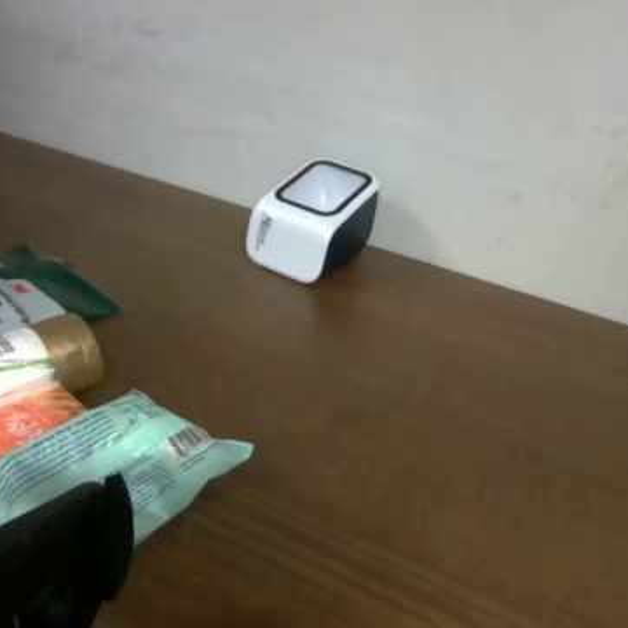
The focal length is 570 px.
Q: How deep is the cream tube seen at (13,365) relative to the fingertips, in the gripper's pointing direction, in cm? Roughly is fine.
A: about 19cm
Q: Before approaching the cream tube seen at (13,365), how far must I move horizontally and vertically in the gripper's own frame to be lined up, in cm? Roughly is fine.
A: 21cm to the left, 8cm down
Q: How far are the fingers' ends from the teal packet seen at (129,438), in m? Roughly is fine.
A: about 0.23m
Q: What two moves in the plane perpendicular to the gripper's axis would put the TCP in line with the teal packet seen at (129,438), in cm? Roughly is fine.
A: 14cm to the left, 11cm down
